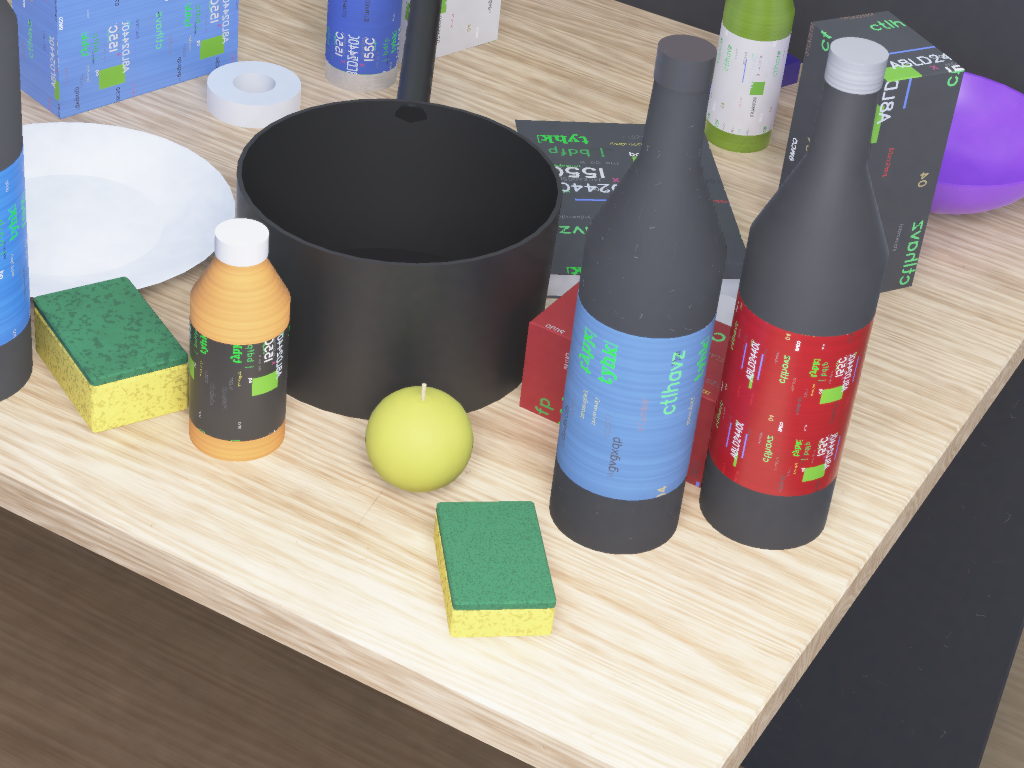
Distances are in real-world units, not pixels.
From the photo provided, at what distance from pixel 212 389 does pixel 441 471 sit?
0.140m

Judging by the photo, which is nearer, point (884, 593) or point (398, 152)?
point (398, 152)

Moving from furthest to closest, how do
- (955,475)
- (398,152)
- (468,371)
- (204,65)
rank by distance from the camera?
1. (955,475)
2. (204,65)
3. (398,152)
4. (468,371)

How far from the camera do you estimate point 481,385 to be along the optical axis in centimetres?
129.6

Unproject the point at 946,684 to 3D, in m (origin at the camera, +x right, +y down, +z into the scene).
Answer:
(0.418, 0.289, 2.042)

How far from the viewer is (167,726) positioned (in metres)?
2.202

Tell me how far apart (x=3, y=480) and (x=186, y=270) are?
0.698 feet

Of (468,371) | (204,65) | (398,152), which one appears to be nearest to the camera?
(468,371)

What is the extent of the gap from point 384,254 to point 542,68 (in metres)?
0.319

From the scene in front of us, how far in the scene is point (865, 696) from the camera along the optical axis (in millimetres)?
2101

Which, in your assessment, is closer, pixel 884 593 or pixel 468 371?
pixel 468 371

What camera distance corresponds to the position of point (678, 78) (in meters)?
1.057

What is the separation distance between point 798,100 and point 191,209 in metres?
0.419

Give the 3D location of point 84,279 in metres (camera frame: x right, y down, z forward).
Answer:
(-0.275, -0.067, 1.367)

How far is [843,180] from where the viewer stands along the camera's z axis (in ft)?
3.624

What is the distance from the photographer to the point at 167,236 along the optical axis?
142.2 centimetres

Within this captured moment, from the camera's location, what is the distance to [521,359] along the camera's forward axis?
1.318 m

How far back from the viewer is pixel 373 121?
54.47 inches

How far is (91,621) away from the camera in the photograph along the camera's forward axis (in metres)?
2.319

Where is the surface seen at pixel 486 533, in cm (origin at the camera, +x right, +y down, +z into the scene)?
(-1.4, 8.2, 117.0)

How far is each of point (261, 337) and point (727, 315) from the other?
1.120 feet

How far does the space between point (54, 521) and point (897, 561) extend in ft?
3.311

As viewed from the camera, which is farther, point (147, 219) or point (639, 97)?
point (639, 97)
